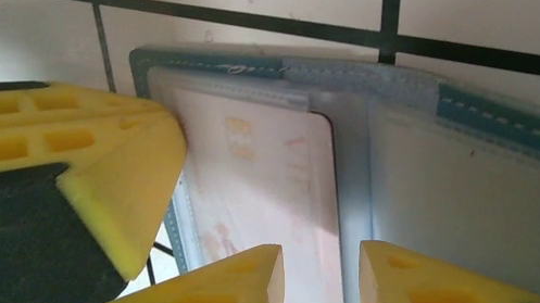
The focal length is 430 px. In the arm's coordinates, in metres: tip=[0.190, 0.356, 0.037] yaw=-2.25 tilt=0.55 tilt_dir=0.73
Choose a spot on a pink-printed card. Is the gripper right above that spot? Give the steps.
Pink-printed card: at (260, 177)
Going straight down, the gripper lands at: (357, 220)
Gap right in the image ≈ -0.028 m
Gap up in the image ≈ 0.004 m
Image right, in the arm's axes = (cos(yaw), sin(yaw)) = (cos(-2.25), sin(-2.25)) = (-0.628, -0.778)
Image up, in the arm's axes = (-sin(yaw), cos(yaw)) = (0.778, -0.628)
Move = gap right × image right + gap up × image up = -0.028 × (-0.628, -0.778) + 0.004 × (0.778, -0.628) = (0.021, 0.019) m
New position = tip + move = (0.190, 0.356) + (0.021, 0.019) = (0.211, 0.375) m
Distance to move = √(0.021² + 0.019²) = 0.028 m
Lined up (within 0.02 m)? 0.028 ≥ 0.02, so no
